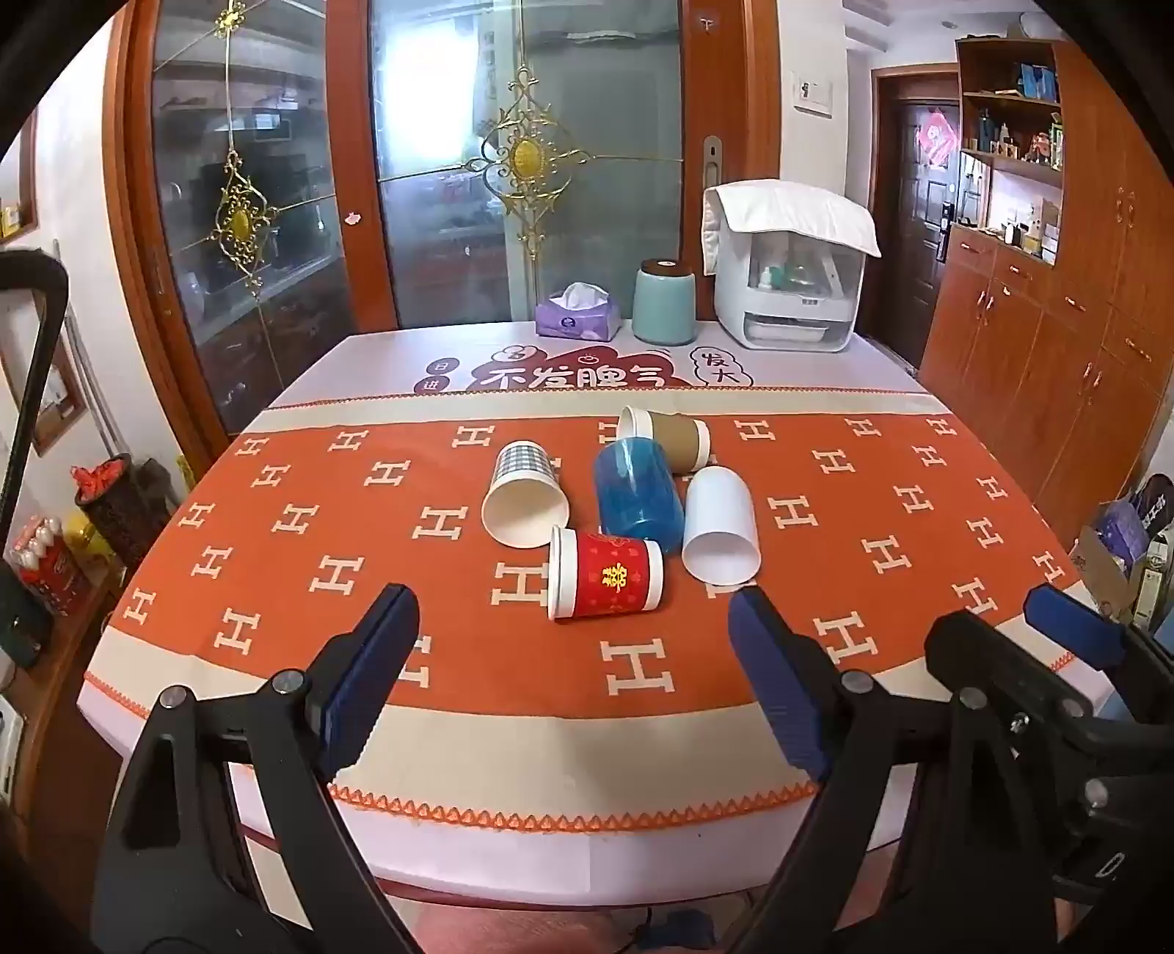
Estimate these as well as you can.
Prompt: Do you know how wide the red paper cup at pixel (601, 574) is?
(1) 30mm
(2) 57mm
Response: 2

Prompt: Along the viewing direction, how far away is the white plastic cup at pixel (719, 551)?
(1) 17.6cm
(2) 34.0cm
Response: 2

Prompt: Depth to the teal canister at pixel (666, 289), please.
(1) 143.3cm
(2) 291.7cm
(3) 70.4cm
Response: 3

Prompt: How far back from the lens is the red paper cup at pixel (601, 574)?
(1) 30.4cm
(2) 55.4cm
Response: 1

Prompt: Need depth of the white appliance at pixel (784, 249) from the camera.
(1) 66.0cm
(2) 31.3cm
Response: 1

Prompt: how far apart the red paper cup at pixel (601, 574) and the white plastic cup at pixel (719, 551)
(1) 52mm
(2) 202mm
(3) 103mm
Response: 3

